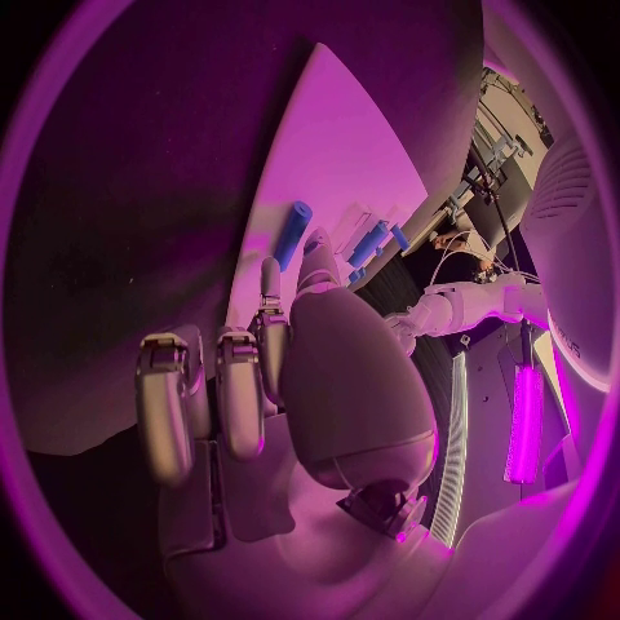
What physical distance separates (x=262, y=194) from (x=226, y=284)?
7.3 centimetres

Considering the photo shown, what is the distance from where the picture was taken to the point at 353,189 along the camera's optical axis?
137 mm

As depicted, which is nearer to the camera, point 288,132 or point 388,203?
point 288,132

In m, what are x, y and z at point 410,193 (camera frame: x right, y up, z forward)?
(0.164, 0.145, 0.220)

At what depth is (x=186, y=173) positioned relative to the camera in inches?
2.18

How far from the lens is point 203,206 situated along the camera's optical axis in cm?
7.4

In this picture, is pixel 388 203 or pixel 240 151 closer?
pixel 240 151

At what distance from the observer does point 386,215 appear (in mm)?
230

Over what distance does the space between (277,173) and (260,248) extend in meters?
0.050

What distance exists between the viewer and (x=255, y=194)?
0.089m

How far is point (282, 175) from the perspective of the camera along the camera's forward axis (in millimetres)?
87

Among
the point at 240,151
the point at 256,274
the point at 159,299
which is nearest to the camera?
the point at 240,151

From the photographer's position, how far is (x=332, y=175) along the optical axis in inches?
4.31

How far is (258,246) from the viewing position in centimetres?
12.1

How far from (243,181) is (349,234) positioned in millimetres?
126

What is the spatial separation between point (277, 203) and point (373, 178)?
10.3 cm

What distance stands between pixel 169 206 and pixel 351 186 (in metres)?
0.134

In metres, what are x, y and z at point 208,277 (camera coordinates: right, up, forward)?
(-0.070, 0.019, 0.115)

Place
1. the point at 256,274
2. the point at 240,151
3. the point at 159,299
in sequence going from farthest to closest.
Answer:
the point at 256,274
the point at 159,299
the point at 240,151

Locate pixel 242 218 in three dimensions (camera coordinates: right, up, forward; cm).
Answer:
(-3.9, 4.5, 9.8)

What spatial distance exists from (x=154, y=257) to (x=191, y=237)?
0.023 metres

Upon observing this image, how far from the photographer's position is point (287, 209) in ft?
0.366

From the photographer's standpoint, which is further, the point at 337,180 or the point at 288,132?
the point at 337,180
